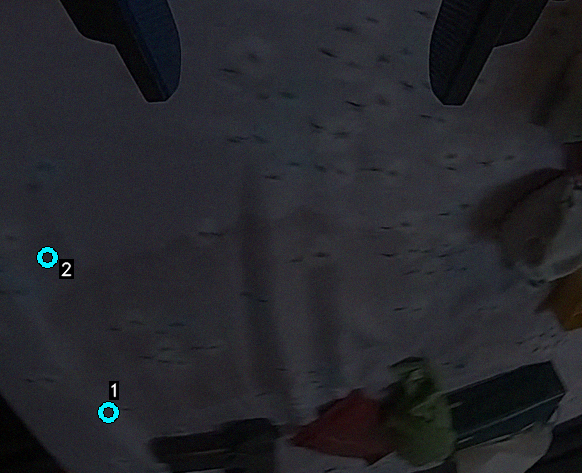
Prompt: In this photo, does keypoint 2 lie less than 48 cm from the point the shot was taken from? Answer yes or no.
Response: Yes.

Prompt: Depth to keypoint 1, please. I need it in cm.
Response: I'd estimate 41.9 cm.

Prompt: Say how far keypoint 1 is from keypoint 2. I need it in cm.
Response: Around 18.7 cm, point to point.

